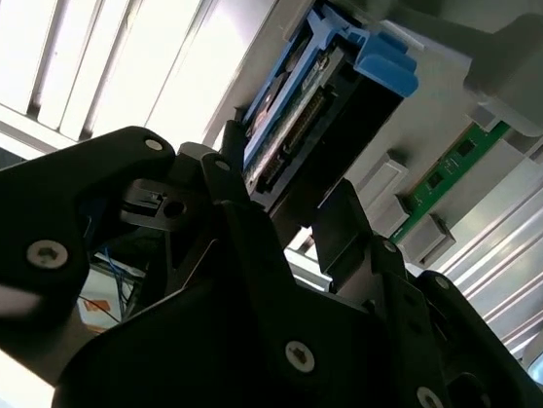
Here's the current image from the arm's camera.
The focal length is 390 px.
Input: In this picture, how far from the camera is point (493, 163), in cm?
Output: around 28.5cm
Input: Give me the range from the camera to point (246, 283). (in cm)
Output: around 7.3cm
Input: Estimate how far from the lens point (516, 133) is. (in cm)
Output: around 26.7cm
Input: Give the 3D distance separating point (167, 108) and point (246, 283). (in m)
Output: around 0.226m
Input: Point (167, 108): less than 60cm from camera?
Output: yes
